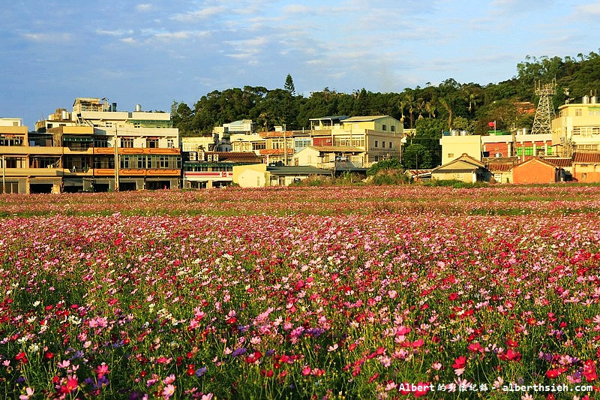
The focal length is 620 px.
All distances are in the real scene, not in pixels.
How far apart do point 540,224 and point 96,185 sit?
230 ft

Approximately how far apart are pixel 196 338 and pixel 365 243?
4891 millimetres

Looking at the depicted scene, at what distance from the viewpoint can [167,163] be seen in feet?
262

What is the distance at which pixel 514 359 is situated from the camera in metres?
4.45

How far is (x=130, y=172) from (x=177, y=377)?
7521 centimetres

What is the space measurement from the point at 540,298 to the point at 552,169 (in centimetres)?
5588

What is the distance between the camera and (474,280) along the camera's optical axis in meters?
7.67

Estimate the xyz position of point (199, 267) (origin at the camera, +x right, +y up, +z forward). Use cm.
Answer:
(-145, -97, 889)

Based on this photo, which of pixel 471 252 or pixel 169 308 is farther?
pixel 471 252

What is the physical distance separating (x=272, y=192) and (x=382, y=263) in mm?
30527

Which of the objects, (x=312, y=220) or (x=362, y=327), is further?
(x=312, y=220)

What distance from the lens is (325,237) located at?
10.8 m

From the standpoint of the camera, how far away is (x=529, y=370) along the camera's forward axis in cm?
506

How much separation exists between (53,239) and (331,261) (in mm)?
6814

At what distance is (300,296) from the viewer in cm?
665

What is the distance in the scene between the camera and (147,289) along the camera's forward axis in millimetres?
7777

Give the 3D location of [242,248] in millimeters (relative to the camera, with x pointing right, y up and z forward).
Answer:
(-938, -797, 10094)

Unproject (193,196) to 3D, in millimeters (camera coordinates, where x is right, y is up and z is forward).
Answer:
(-6239, 219, 36031)

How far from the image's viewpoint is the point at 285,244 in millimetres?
10617

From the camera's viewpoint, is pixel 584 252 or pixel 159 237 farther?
pixel 159 237

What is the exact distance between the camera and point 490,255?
31.1 ft

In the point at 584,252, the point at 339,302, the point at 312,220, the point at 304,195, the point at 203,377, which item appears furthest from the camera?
the point at 304,195

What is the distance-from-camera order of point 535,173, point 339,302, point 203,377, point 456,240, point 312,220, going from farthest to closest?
point 535,173, point 312,220, point 456,240, point 339,302, point 203,377
